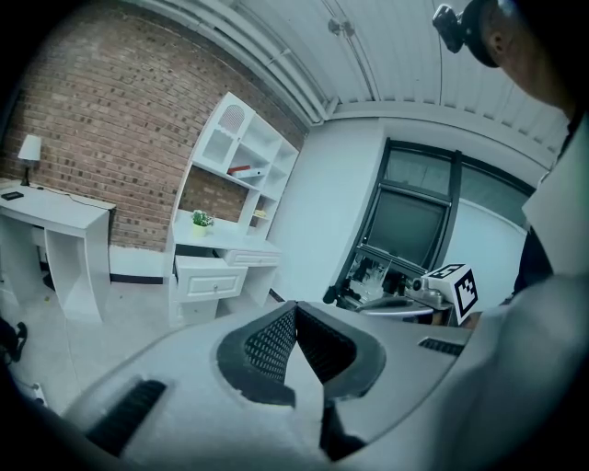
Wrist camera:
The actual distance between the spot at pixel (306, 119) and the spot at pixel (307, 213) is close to 1.4 m.
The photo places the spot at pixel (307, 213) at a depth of 1.7 m.
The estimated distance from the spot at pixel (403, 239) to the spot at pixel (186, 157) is 2.3 m.
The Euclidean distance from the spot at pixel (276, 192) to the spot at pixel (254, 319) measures 1.6 m.
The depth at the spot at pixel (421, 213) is 1.2 m.
